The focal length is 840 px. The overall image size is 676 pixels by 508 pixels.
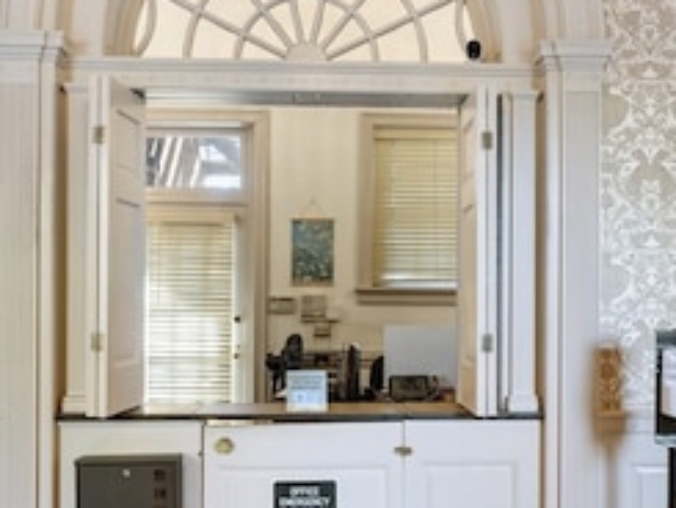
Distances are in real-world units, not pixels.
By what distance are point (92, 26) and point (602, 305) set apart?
2.29m

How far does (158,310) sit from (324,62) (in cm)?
346

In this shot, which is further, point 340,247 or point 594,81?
point 340,247

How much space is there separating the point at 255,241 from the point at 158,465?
3.45 metres

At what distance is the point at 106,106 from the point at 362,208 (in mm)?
3433

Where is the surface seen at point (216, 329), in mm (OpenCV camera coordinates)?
(-917, 601, 6412)

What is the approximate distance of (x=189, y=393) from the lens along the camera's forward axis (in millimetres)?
6359

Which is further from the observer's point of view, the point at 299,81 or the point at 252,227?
the point at 252,227

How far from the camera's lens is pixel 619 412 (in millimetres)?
3210

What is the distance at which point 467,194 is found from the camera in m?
3.51

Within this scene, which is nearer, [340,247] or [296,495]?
[296,495]

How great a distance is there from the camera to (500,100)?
3.40 m

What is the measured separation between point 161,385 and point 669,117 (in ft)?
14.4

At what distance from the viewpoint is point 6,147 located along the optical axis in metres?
3.30

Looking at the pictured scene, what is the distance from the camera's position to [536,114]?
345cm

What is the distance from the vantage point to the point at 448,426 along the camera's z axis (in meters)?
3.22

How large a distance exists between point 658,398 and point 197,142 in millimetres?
4601

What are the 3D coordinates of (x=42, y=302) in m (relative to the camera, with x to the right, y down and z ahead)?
(-1.12, 0.20, 3.24)

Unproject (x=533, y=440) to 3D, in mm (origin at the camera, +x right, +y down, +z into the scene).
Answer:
(782, 744, 3224)

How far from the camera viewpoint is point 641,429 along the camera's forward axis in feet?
10.5

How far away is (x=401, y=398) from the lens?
4.04 meters
